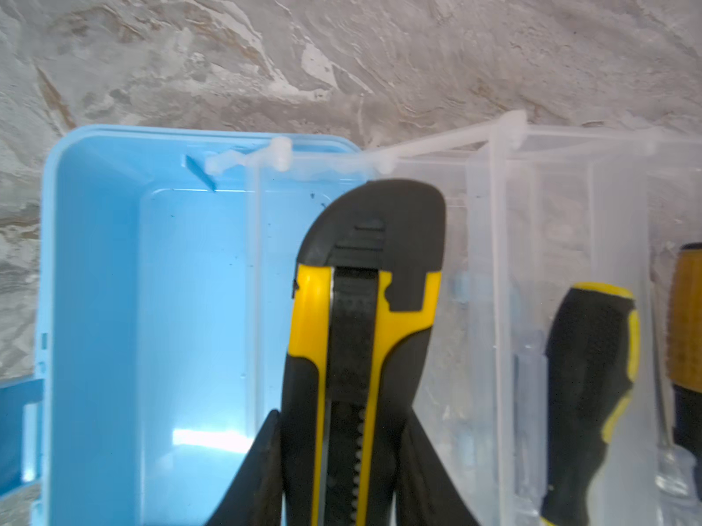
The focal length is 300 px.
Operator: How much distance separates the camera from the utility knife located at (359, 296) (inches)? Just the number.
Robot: 2.7
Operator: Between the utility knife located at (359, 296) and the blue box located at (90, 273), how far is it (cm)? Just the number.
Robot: 15.8
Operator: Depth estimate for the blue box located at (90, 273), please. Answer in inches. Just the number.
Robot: 5.7
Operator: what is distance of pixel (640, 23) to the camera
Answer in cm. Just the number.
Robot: 27.8
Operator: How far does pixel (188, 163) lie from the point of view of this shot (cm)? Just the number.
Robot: 14.9
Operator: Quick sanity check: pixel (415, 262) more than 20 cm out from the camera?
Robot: no
